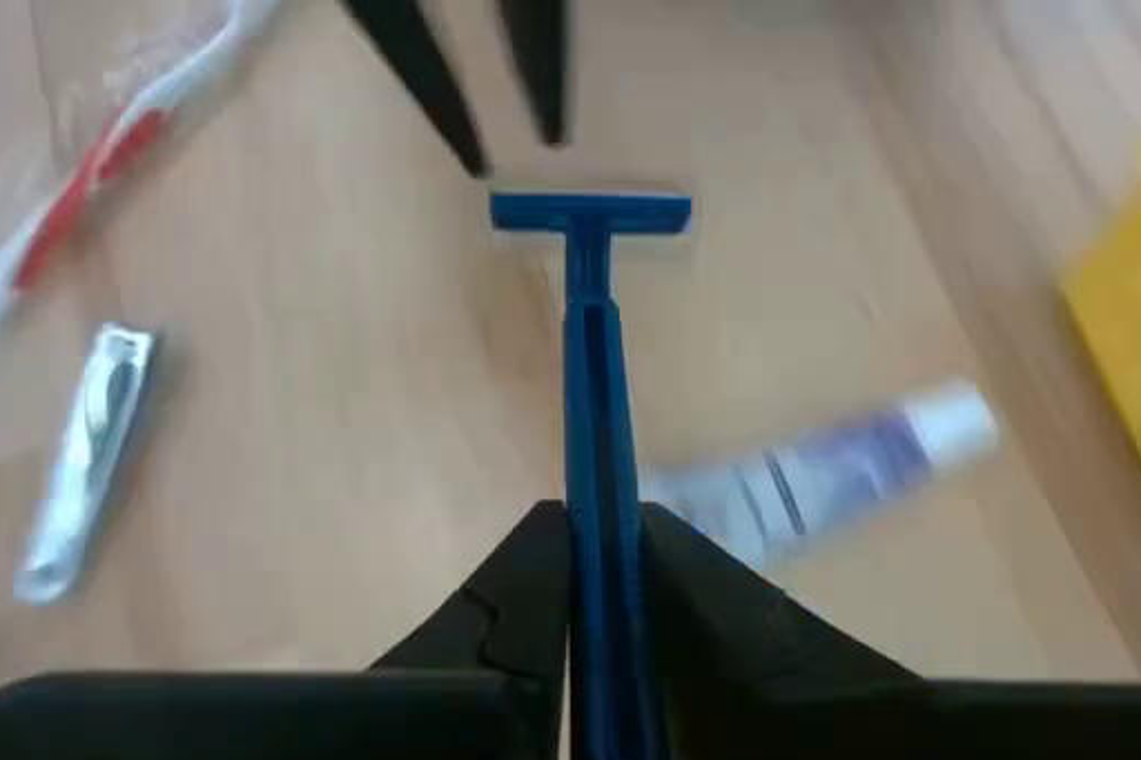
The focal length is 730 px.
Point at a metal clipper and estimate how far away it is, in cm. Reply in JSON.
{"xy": [70, 455], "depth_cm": 20.0}
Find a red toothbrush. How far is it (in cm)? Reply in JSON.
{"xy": [101, 154], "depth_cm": 22.6}
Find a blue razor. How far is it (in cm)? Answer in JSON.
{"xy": [593, 382], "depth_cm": 11.3}
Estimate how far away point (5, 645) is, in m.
0.199
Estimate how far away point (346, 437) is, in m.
0.206
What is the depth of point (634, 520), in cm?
9.5
